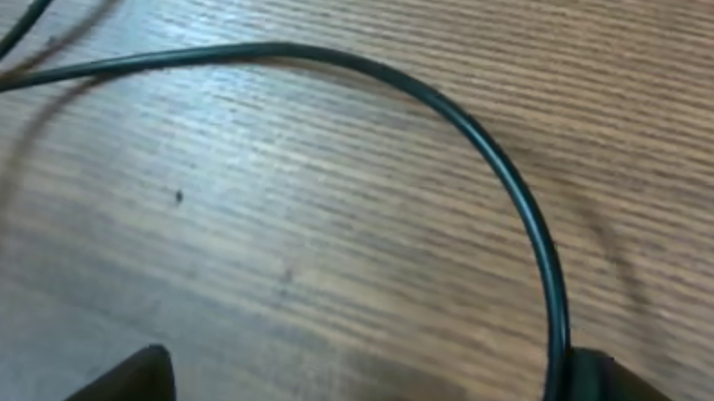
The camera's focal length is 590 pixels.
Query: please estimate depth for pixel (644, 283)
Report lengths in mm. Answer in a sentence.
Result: In camera coordinates, pixel (644, 283) has a depth of 125 mm.
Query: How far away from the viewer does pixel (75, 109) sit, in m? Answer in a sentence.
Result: Looking through the camera, pixel (75, 109) is about 0.162 m away.
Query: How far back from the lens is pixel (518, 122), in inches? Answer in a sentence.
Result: Pixel (518, 122) is at a depth of 5.2 in.
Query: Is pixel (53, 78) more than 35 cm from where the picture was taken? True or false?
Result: False
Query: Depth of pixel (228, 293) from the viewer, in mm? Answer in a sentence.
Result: From the viewpoint of this photo, pixel (228, 293) is 148 mm away.
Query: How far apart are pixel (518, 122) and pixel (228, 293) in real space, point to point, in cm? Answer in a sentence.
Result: The straight-line distance between pixel (518, 122) and pixel (228, 293) is 8.1 cm.
